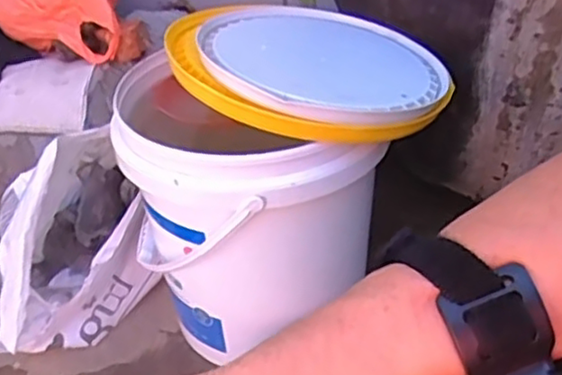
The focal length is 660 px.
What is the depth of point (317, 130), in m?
0.682
